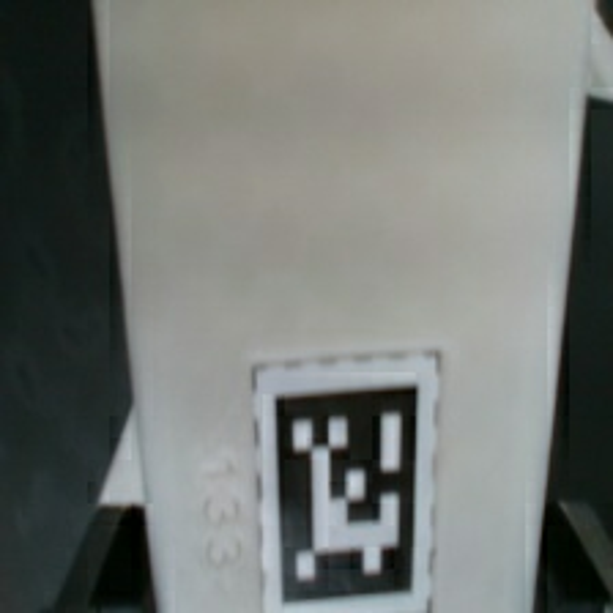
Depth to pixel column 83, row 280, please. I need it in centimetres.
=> In this image, the depth of pixel column 83, row 280 is roughly 23 cm.
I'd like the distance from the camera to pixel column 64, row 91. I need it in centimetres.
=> From where the picture was taken, pixel column 64, row 91 is about 21 cm away.
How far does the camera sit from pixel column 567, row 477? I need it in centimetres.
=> The image puts pixel column 567, row 477 at a depth of 26 cm.
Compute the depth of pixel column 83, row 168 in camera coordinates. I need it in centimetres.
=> Measured from the camera, pixel column 83, row 168 is 22 cm away.
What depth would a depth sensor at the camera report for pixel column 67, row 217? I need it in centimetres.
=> Along the camera's viewing axis, pixel column 67, row 217 is 22 cm out.
